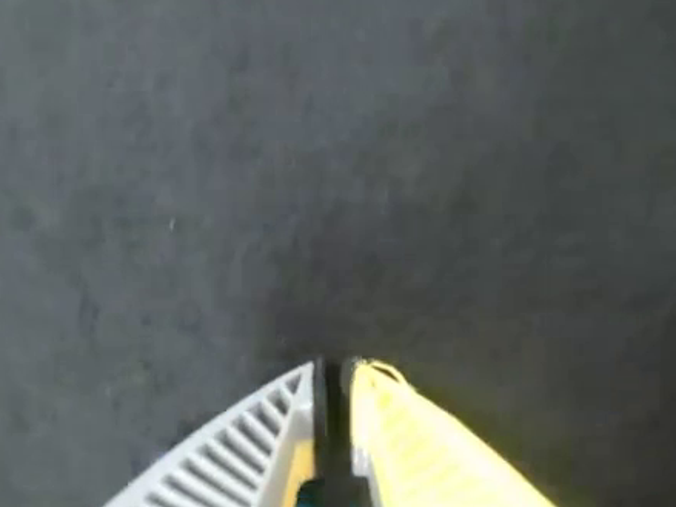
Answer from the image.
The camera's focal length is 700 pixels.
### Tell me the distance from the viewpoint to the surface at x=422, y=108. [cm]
Roughly 10.8 cm.

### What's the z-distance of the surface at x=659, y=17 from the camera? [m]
Roughly 0.104 m.

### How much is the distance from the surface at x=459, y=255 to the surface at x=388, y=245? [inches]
Roughly 0.4 in.

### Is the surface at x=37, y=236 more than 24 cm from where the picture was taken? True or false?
False.

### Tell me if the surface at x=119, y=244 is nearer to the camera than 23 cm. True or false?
True.

